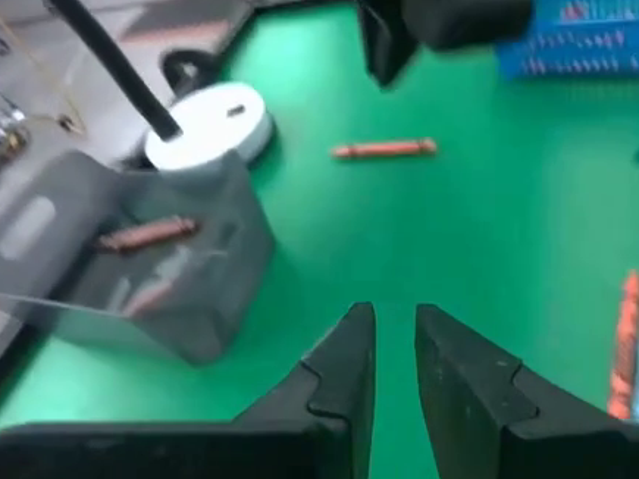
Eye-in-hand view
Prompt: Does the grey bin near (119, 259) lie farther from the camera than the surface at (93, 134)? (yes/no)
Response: no

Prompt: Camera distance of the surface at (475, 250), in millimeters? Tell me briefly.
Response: The estimated depth of the surface at (475, 250) from the camera is 318 mm.

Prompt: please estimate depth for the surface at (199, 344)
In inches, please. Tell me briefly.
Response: From the lens, the surface at (199, 344) is about 12.1 in away.

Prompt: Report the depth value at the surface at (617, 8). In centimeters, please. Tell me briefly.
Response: Measured from the camera, the surface at (617, 8) is 41.5 cm away.

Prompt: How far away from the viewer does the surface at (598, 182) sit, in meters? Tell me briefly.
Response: The camera sees the surface at (598, 182) at a depth of 0.318 m.

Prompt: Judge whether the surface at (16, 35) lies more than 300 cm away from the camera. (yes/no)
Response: yes

